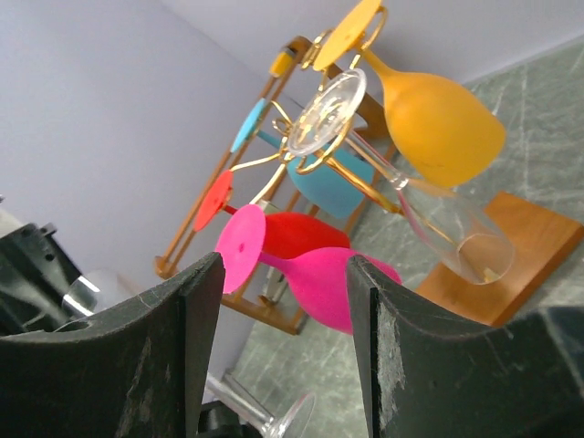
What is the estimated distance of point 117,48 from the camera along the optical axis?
2.603ft

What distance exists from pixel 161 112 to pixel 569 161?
78.9 centimetres

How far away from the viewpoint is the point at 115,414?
0.065 metres

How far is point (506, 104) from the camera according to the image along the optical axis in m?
0.588

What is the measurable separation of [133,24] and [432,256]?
813mm

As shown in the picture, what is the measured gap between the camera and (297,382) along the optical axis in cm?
65.7

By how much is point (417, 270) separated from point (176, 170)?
0.588m

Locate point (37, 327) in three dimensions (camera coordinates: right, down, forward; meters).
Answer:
(-0.220, 0.093, 0.299)

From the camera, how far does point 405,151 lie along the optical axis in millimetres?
326

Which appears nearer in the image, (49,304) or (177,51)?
(49,304)

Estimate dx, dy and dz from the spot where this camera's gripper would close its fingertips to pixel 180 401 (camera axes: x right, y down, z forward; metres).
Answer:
(-0.029, 0.034, -0.052)

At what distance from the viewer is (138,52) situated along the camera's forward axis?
815mm

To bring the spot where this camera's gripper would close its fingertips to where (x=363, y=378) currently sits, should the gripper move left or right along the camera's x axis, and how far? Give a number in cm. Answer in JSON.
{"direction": "right", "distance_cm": 2.4}

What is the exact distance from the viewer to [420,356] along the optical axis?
6.0 centimetres

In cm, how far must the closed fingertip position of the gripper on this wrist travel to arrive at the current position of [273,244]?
24.8

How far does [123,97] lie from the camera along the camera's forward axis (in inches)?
31.41

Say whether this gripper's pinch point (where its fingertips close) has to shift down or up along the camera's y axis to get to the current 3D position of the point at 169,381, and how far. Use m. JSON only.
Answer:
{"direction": "down", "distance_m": 0.025}

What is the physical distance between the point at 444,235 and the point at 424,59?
1.836 feet

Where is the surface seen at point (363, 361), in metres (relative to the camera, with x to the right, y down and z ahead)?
(0.020, 0.046, 0.112)

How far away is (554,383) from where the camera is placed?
3.4cm

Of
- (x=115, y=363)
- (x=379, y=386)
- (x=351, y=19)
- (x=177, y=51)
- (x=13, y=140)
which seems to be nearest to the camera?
(x=115, y=363)

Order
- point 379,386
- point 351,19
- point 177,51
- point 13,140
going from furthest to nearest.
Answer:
point 177,51, point 13,140, point 351,19, point 379,386

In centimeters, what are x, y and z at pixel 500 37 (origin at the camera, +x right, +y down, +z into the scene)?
(34.9, -30.9, 61.3)

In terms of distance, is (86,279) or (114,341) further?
(86,279)

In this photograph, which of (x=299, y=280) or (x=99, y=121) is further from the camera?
(x=99, y=121)

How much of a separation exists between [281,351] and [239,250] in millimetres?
524

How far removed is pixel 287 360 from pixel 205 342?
0.639 meters
